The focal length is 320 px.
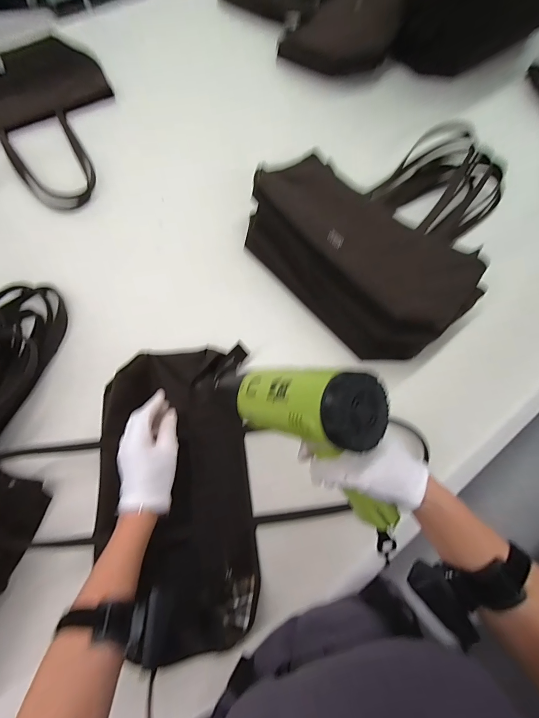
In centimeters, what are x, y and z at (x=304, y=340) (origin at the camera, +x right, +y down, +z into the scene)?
(6.3, -3.3, 56.9)

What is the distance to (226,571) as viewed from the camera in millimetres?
429

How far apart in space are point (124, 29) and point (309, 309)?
3.140 ft

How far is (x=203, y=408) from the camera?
1.613 feet

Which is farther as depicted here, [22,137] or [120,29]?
[120,29]

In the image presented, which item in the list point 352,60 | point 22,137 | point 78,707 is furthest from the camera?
point 352,60

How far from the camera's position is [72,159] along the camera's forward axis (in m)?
0.69

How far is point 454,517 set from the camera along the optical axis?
291 mm

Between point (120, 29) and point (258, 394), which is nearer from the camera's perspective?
point (258, 394)

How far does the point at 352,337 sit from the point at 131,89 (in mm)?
821

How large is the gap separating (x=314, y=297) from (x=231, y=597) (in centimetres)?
46.6

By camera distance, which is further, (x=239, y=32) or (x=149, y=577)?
(x=239, y=32)

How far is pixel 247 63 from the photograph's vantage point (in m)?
0.81

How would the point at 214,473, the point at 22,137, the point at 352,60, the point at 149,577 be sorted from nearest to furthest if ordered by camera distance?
1. the point at 149,577
2. the point at 214,473
3. the point at 22,137
4. the point at 352,60

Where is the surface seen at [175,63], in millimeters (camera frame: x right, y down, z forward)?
(-249, -780, 833)

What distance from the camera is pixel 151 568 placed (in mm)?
399

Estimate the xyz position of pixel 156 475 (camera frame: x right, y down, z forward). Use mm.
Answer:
(-141, 146, 394)

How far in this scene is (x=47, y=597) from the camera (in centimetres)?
44.1

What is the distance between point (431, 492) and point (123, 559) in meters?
0.32

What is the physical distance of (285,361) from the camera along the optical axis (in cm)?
57.7

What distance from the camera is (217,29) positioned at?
86.1 centimetres

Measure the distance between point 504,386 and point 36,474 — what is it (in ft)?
2.62

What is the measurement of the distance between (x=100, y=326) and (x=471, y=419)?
693mm
